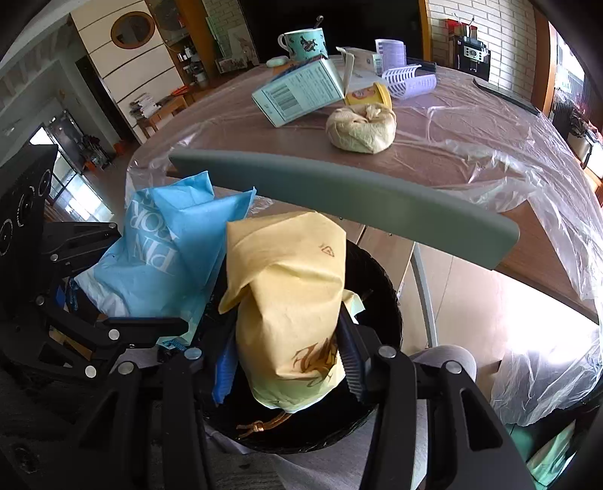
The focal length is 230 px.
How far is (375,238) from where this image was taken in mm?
498

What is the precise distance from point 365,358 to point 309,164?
11.2cm

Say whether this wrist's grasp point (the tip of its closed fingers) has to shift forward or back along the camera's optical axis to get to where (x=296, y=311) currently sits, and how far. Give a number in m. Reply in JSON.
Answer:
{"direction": "back", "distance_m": 0.042}

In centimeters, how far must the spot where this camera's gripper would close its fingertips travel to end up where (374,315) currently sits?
11.7

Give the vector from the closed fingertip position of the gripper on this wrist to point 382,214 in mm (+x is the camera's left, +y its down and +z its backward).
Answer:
(-54, -60, -1)

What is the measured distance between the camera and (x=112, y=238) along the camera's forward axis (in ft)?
0.49

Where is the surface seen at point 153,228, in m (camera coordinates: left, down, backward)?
(0.078, -0.015, -0.116)

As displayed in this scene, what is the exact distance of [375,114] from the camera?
0.483 ft

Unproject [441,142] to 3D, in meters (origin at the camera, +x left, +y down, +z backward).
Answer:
(-0.131, -0.096, -0.152)

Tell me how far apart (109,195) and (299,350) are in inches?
121.20

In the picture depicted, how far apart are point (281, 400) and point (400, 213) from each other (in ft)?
0.39

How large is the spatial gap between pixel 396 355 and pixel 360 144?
14.3 centimetres

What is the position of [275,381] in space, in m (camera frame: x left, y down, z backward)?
(0.006, 0.056, -0.091)

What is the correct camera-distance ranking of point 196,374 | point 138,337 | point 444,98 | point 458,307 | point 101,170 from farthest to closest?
point 101,170 > point 458,307 > point 444,98 > point 138,337 > point 196,374

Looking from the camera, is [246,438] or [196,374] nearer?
[196,374]

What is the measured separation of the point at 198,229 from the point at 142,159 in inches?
10.99

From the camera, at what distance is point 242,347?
0.09 metres

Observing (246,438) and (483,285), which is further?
(483,285)

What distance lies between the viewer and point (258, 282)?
0.09 m

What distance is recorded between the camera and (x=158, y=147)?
0.28m

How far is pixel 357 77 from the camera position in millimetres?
206

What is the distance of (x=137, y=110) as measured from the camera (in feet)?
5.47

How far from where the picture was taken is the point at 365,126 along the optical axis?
141 millimetres

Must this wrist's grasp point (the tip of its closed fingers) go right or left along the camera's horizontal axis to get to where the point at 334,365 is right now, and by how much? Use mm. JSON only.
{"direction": "right", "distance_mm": 19}

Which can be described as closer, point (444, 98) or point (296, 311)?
point (296, 311)

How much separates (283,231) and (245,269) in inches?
0.94

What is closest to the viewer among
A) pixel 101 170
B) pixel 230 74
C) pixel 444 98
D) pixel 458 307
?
pixel 444 98
